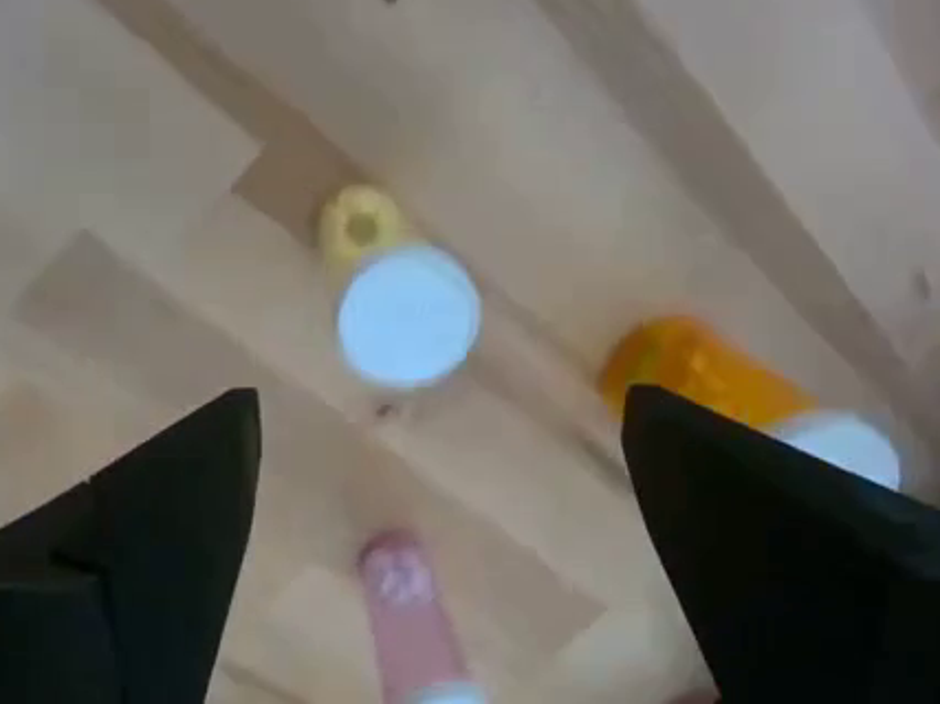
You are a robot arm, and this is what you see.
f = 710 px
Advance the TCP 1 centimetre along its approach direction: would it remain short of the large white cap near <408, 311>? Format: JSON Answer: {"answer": true}
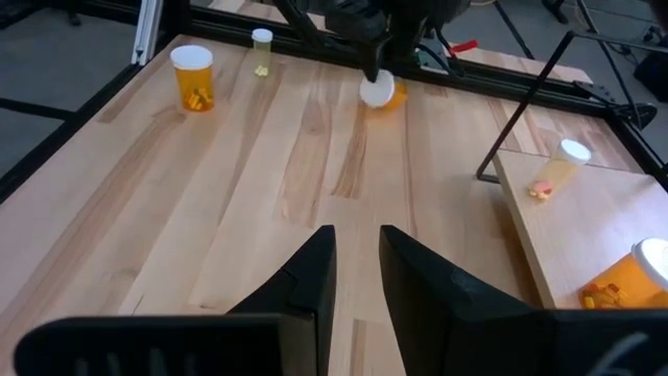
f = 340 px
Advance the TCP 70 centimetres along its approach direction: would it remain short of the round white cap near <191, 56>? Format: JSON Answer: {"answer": false}
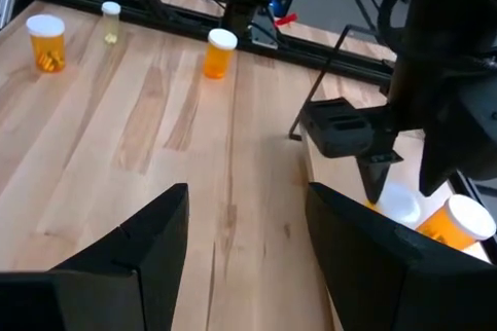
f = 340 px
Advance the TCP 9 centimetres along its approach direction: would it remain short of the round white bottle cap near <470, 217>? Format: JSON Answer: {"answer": true}
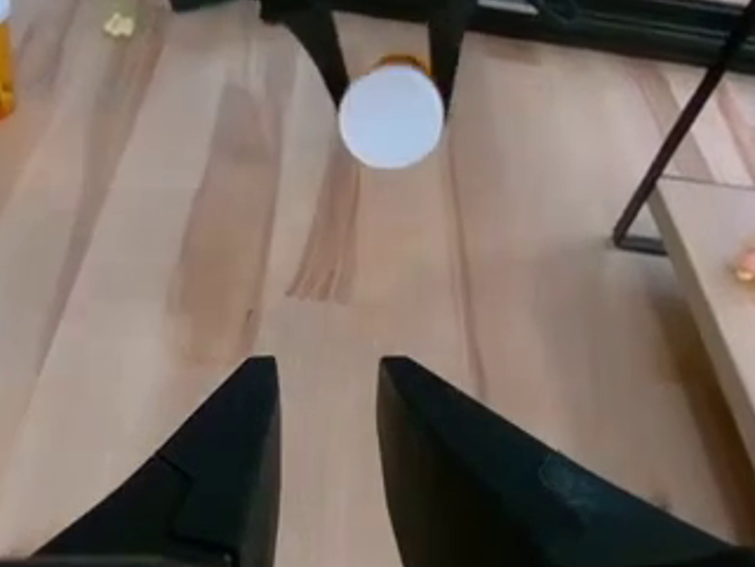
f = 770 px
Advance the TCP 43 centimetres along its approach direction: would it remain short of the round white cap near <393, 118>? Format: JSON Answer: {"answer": false}
